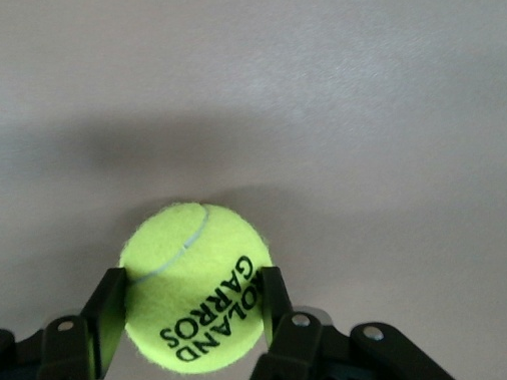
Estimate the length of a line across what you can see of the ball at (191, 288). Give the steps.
True span: about 4.8 cm
Endpoints: (128, 288), (257, 288)
Apparent span = 257 - 128 = 129 px
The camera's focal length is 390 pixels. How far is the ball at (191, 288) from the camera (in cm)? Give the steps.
Depth = focal length * true span / apparent span = 390 * 4.8 / 129 = 14.5 cm
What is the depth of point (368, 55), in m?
0.193
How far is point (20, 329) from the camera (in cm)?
20.7
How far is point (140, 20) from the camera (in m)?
0.195
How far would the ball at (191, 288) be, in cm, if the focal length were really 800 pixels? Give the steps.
Depth = focal length * true span / apparent span = 800 * 4.8 / 129 = 29.8 cm
